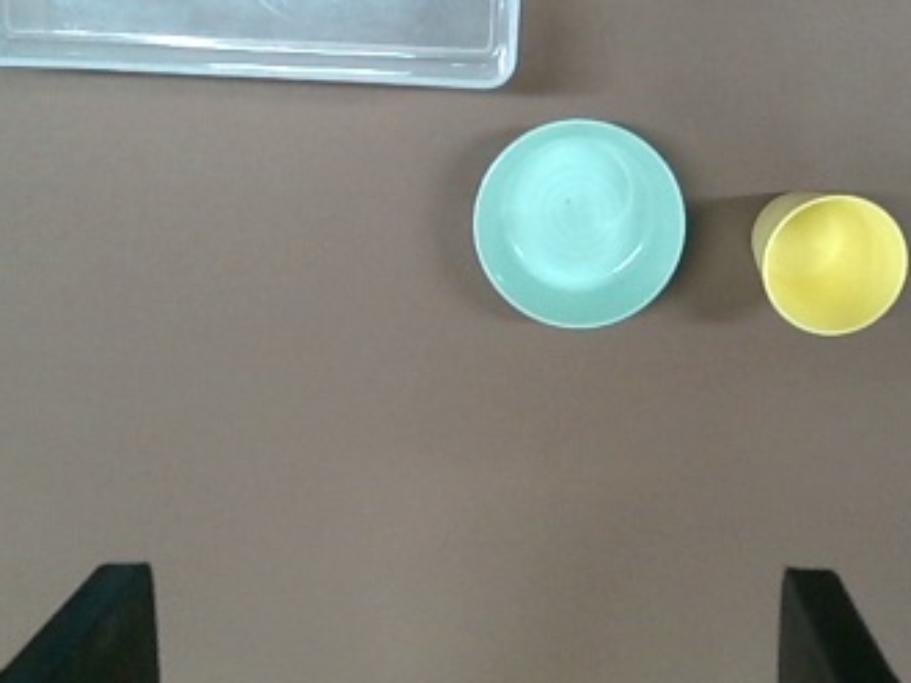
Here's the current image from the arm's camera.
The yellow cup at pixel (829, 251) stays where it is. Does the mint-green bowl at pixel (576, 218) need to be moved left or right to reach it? right
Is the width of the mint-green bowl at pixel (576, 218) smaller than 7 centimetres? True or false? False
